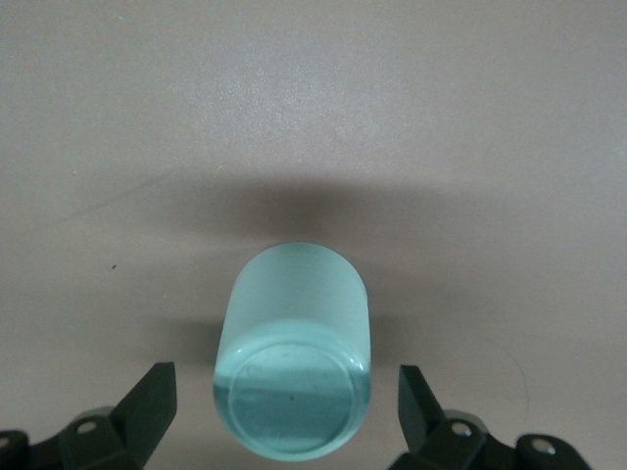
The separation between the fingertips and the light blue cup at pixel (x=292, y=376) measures 0.037 m.
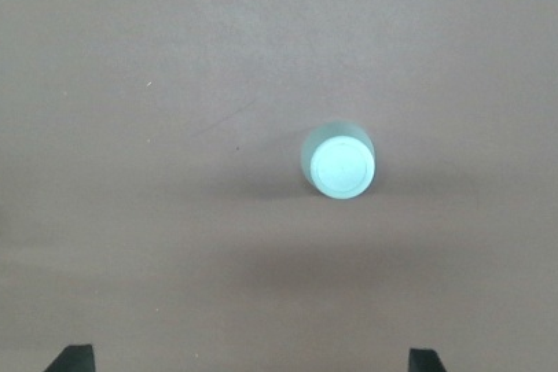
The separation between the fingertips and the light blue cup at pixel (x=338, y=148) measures 0.317 m.
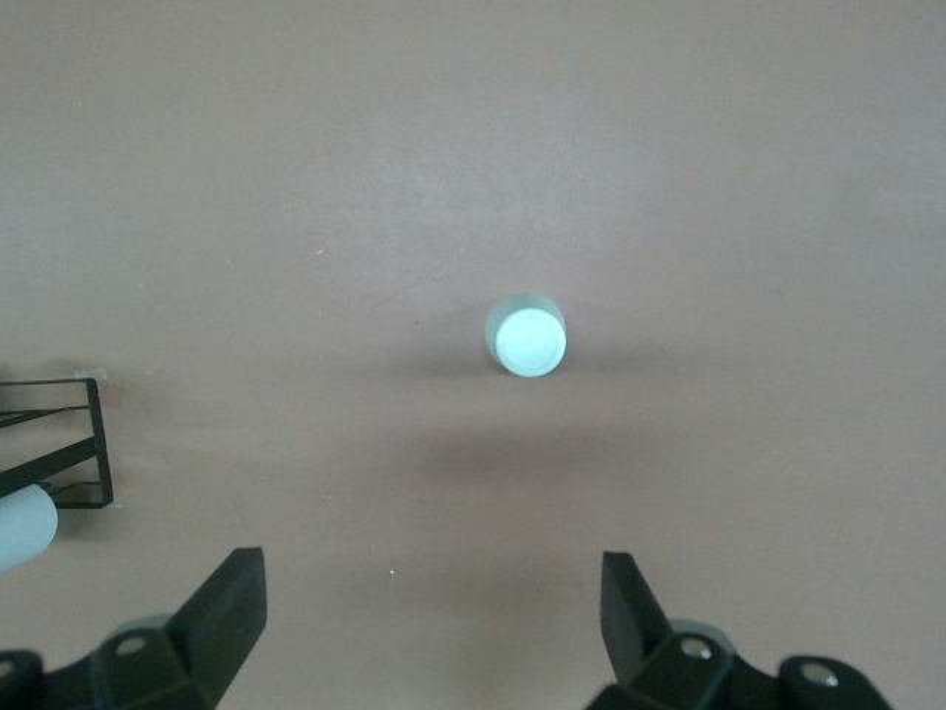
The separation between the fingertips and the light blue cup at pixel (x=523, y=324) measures 0.313 m.
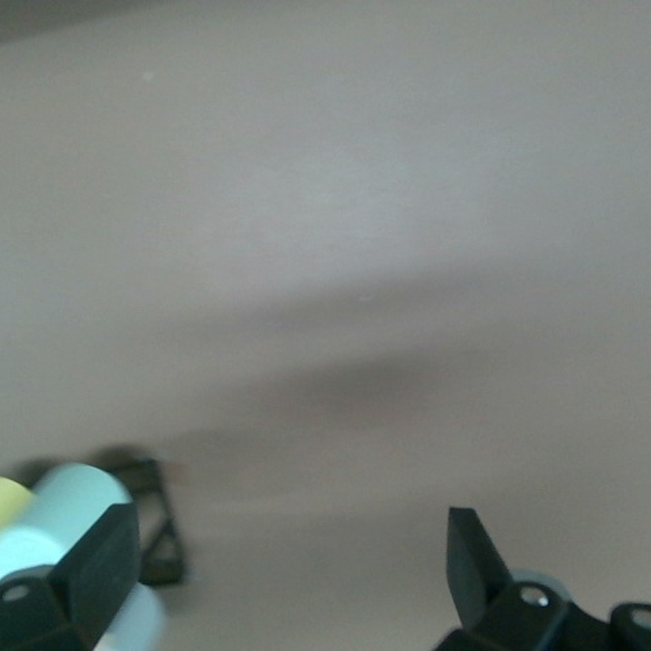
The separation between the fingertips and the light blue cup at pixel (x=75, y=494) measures 0.330 m.
